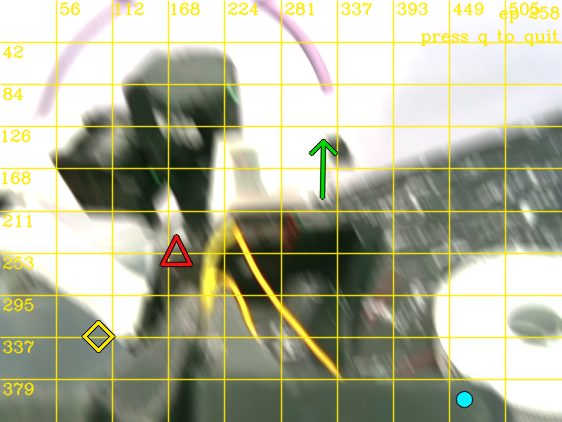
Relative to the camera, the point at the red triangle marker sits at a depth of twenty-seven centimetres.
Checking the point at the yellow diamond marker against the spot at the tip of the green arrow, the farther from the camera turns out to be the point at the yellow diamond marker.
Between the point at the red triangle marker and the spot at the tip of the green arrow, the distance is nine centimetres.
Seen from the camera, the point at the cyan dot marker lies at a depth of three centimetres.
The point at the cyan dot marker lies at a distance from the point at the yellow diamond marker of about eighty-two centimetres.
